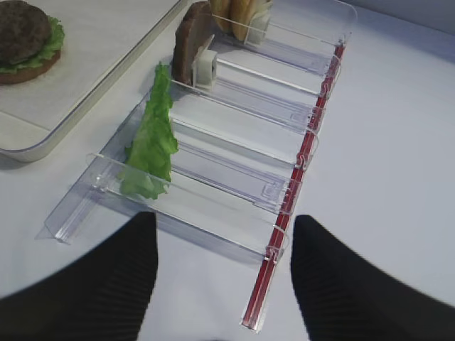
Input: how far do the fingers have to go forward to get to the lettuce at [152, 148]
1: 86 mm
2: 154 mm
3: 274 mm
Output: 2
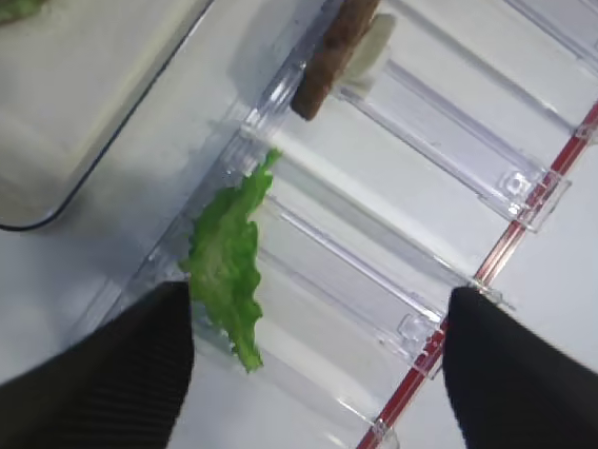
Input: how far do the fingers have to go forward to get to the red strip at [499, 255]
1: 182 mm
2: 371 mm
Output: 1
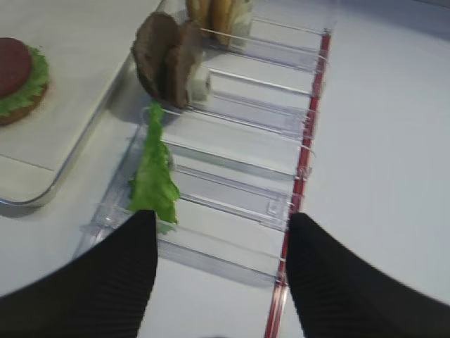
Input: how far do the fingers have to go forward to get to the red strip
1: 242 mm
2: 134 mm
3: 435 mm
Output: 2
